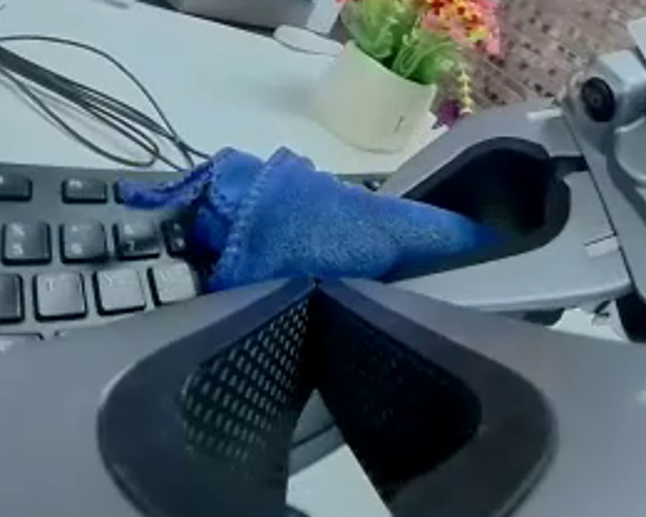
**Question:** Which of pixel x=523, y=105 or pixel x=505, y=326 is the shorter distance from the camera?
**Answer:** pixel x=505, y=326

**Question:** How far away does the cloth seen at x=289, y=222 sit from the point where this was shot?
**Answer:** 5.0 inches

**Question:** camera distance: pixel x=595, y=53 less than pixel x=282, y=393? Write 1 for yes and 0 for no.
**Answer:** 0

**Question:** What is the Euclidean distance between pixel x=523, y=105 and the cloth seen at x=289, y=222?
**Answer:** 4.8 inches

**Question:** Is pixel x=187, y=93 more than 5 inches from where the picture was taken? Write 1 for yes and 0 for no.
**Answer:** 1

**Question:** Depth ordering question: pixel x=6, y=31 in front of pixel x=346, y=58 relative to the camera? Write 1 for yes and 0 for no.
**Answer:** 1

